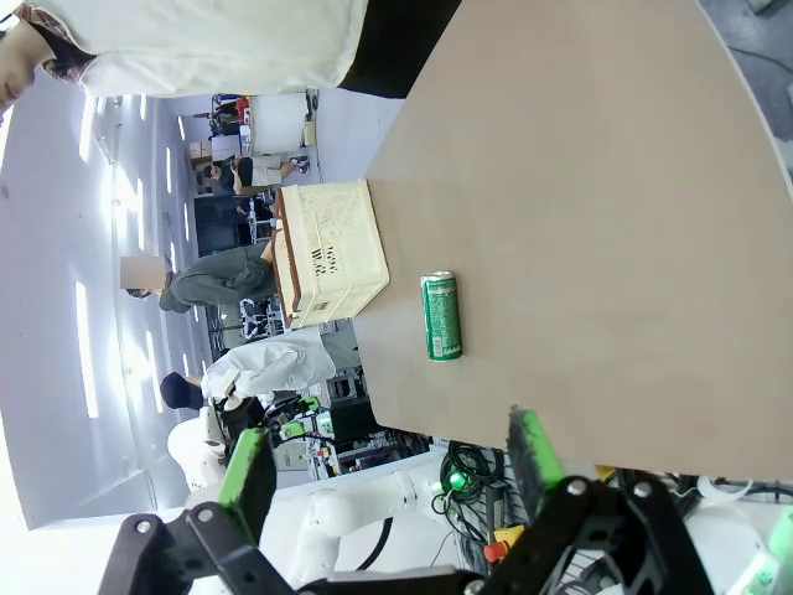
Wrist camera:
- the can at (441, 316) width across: 6 cm
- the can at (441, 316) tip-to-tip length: 14 cm
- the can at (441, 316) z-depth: 67 cm
